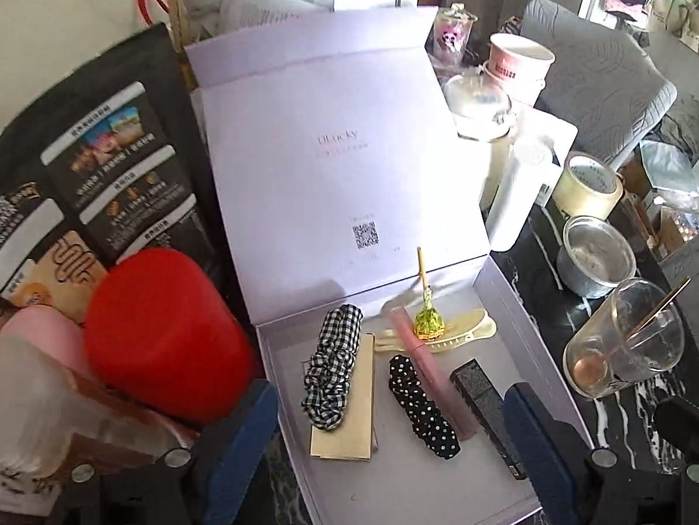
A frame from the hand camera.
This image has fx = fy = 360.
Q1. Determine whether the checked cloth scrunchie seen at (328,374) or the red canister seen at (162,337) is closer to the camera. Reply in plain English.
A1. the red canister

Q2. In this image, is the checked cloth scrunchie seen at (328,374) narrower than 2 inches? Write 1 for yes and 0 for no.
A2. 1

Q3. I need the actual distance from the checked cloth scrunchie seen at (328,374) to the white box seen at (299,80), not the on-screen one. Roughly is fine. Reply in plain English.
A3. It comes to 10 inches.

